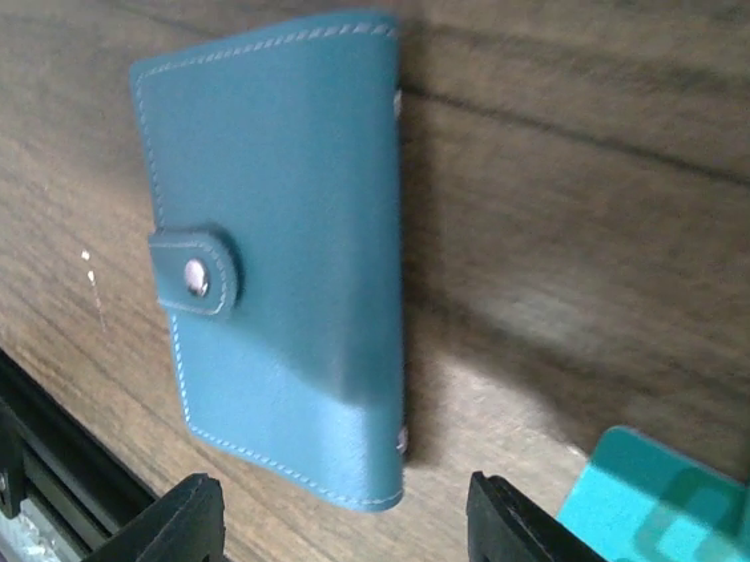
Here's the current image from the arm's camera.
1. Is the gripper to the left of the matt teal leather-look card holder at pixel (267, 125) in the image?
no
2. If the hand keeps moving straight where it points, how far until the fingertips are level with the matt teal leather-look card holder at pixel (267, 125) in meters?
0.042 m
3. From the wrist camera's point of view, how high or low is the matt teal leather-look card holder at pixel (267, 125) relative to the gripper's aim in meters?
up by 0.062 m
